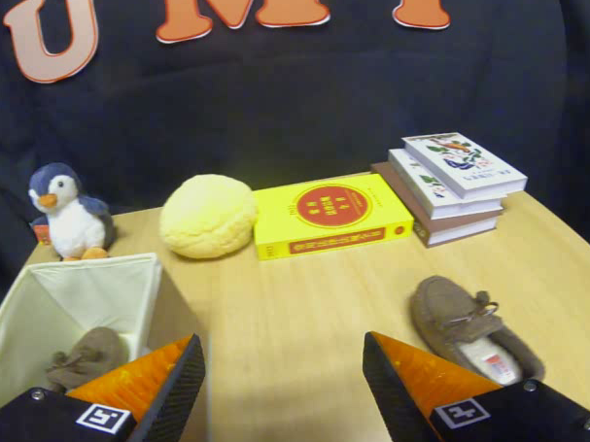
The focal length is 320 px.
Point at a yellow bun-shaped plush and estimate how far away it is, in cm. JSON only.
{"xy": [211, 204], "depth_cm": 46.0}
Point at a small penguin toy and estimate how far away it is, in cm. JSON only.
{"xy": [77, 214], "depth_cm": 50.1}
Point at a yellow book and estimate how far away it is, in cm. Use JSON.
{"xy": [332, 214], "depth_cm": 52.6}
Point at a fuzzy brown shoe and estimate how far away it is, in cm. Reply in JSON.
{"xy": [457, 323], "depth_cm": 27.0}
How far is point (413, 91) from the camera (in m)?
0.66
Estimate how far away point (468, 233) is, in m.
0.48
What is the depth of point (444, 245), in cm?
48.0
